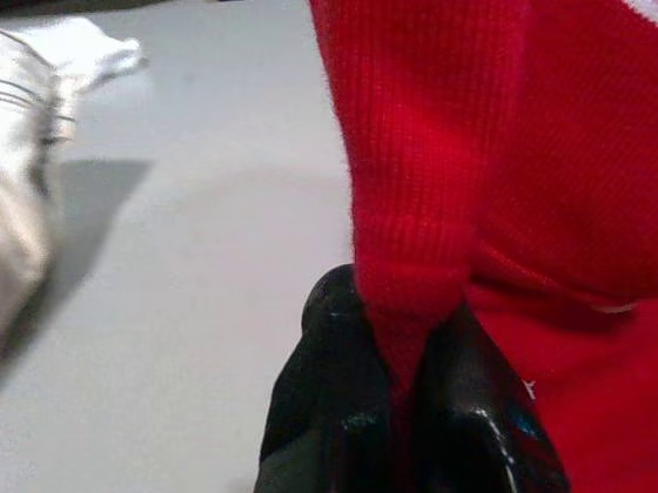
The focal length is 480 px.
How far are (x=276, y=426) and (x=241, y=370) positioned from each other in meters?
0.140

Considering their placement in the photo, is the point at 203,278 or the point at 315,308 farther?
the point at 203,278

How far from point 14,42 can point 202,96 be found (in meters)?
0.204

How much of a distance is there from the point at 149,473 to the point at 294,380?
0.430ft

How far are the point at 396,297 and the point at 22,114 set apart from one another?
0.766 ft

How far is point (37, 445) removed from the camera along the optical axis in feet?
0.578

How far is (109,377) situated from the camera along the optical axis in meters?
0.199

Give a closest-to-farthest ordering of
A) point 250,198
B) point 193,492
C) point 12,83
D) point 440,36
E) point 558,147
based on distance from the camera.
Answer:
point 440,36
point 558,147
point 193,492
point 12,83
point 250,198

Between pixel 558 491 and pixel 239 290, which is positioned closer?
pixel 558 491

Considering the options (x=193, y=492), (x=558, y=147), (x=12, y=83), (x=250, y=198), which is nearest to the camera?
(x=558, y=147)

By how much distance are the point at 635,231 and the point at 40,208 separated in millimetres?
234

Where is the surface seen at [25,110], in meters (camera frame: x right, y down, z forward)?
(-0.142, -0.063, 0.225)

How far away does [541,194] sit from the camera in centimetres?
8.5

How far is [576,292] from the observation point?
0.099m

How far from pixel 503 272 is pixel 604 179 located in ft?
0.089

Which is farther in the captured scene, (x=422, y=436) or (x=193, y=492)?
(x=193, y=492)

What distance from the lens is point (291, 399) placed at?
6.2cm

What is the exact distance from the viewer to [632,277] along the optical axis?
8.9 centimetres

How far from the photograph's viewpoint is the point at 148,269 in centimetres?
25.5

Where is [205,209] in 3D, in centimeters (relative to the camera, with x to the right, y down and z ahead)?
(-7.6, -2.3, 29.4)

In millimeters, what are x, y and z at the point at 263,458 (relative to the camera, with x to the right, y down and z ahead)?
(-9, 28, 62)

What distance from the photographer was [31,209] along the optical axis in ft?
0.707

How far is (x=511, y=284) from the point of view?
0.101m
